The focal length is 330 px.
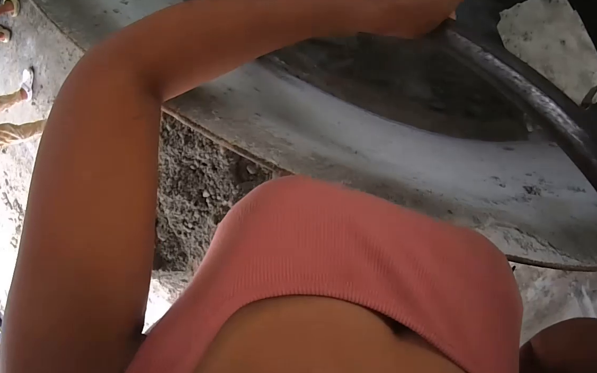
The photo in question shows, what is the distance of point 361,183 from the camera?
0.978ft

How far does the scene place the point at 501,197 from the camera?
0.36 metres

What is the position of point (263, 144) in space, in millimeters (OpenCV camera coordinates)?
(-32, -39, 299)

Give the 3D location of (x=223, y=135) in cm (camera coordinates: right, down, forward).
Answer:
(-6.6, -4.7, 28.6)

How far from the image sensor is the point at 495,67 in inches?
7.85

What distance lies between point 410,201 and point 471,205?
0.09 m

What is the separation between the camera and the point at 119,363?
0.12 meters

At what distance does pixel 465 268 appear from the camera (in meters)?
0.18

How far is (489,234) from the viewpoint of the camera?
27.6cm

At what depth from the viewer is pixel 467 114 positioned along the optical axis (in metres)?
0.65

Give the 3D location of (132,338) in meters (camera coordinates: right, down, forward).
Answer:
(-0.080, 0.075, 0.133)

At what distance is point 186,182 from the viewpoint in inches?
52.12

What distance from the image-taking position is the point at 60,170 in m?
0.14

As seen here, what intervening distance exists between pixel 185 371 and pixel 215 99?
0.28 meters
